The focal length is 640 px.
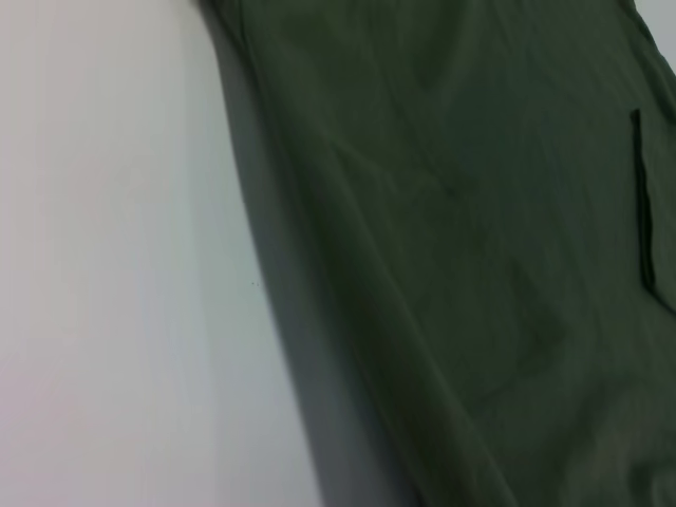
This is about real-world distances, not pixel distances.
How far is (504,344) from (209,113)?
0.15m

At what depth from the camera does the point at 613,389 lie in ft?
1.00

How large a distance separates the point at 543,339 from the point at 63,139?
0.21m

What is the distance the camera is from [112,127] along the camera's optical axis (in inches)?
7.95

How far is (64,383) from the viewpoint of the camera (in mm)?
163

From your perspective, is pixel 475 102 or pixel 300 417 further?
pixel 475 102

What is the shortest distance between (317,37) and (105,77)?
0.339 feet

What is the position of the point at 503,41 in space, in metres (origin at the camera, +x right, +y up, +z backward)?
(0.104, 0.131, -0.392)

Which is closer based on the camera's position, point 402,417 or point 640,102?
point 402,417

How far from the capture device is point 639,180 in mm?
436

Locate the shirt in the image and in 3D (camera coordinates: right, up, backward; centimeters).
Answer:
[475, 264], at (6.4, -0.3, -28.2)

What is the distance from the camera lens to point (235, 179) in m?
0.22

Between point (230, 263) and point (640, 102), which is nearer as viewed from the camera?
point (230, 263)

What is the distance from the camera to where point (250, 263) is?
0.21 m

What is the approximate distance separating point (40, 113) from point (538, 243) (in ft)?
0.76

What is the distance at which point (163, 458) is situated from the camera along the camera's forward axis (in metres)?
0.17

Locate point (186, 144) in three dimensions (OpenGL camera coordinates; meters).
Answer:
(-0.048, 0.038, -0.217)

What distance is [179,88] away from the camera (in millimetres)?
225
